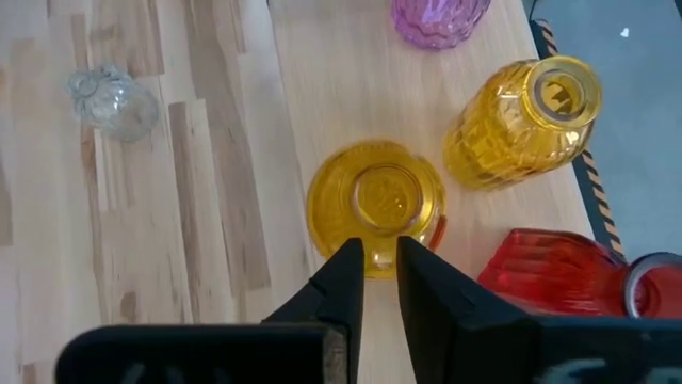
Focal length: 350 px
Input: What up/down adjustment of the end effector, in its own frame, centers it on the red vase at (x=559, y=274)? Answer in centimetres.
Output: down: 4.5 centimetres
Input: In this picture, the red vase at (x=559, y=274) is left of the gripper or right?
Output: right
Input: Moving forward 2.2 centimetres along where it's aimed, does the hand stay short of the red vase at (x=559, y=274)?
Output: yes
